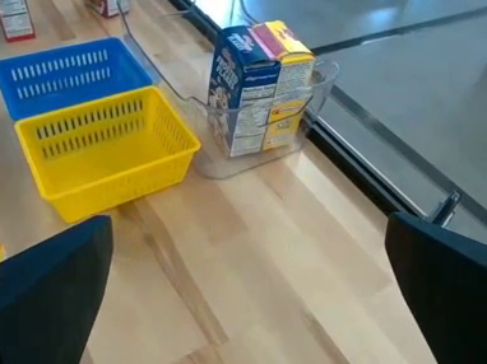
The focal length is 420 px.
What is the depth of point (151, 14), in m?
0.699
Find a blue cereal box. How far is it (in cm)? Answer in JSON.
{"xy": [246, 68], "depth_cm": 38.5}
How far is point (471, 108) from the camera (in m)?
2.099
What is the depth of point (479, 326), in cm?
7.5
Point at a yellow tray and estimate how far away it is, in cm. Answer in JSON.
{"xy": [111, 148], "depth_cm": 46.7}
